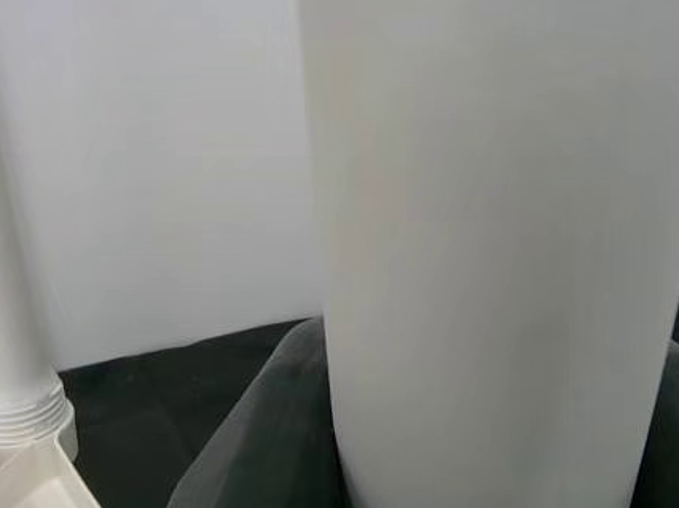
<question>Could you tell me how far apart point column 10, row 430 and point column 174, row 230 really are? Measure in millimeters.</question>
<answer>165 mm</answer>
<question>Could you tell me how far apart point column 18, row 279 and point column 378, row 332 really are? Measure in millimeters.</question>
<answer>361 mm</answer>
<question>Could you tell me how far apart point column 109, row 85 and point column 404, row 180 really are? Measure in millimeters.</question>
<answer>407 mm</answer>
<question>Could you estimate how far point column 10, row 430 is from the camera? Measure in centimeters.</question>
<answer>37.3 cm</answer>
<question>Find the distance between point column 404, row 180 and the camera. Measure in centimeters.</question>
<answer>5.3 cm</answer>
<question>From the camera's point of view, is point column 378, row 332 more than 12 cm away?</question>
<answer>no</answer>
